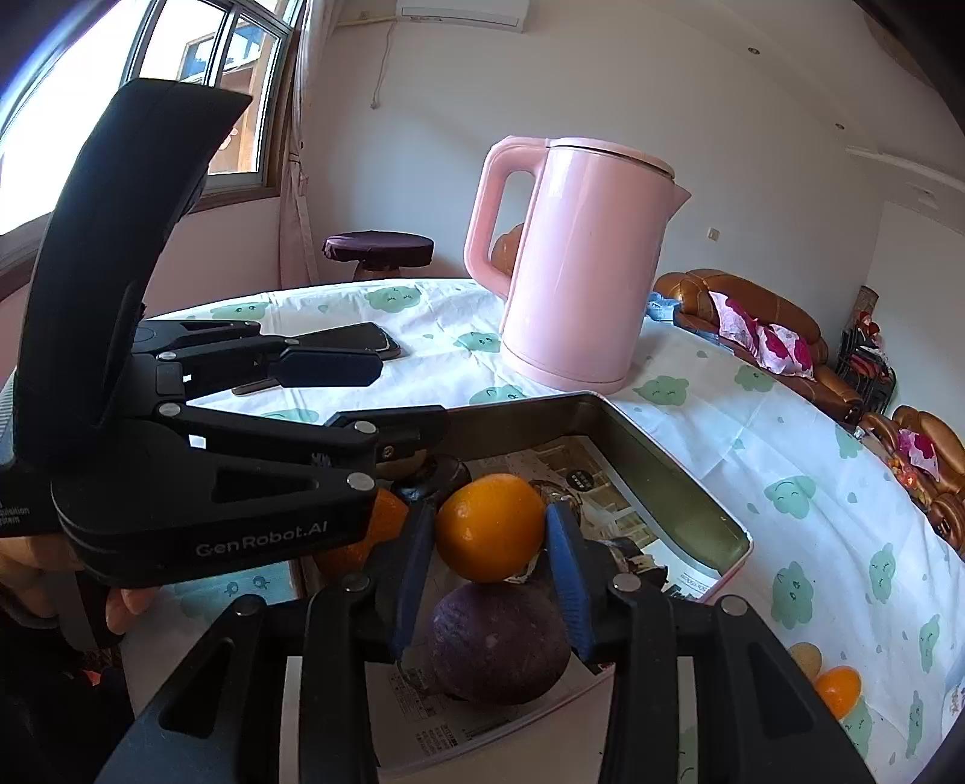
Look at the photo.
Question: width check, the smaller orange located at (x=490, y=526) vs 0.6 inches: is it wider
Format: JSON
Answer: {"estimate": true}

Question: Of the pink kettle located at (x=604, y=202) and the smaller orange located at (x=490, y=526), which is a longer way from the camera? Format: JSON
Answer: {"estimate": "pink kettle"}

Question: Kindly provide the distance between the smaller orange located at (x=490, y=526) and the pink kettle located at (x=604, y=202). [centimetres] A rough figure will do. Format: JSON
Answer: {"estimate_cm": 27}

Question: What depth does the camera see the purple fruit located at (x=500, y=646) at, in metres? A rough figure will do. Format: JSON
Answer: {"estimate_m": 0.09}

